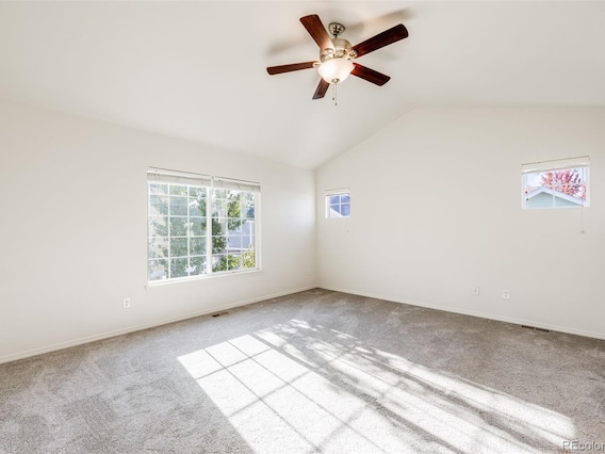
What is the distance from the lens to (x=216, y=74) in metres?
2.91

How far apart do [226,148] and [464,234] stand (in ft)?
12.1

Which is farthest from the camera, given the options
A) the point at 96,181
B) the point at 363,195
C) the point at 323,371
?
the point at 363,195

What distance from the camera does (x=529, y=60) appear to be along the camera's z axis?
2648 millimetres

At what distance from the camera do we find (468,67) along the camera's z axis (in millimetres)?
3029

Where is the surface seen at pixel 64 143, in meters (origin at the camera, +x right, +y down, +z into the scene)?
(-2.52, -0.88, 2.97)

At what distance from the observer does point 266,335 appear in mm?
3364

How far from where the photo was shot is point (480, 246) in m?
4.08

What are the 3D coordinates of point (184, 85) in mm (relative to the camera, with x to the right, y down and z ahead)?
(-1225, -1460, 2967)

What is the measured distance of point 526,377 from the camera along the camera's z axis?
247 cm

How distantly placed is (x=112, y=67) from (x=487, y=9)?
3096 mm

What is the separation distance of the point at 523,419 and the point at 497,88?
318 cm

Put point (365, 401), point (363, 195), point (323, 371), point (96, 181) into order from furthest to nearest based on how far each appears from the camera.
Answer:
point (363, 195)
point (96, 181)
point (323, 371)
point (365, 401)

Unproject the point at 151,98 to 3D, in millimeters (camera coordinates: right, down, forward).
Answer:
(-1622, -1374, 3054)

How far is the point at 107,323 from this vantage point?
3.24m

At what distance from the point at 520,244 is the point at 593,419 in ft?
7.42

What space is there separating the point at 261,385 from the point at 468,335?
8.10 feet

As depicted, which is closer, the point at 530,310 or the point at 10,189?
the point at 10,189

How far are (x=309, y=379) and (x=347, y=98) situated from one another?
3329mm

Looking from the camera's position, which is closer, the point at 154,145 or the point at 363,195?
the point at 154,145

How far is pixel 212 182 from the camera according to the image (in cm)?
424

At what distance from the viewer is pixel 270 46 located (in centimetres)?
268

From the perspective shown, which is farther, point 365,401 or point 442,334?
point 442,334
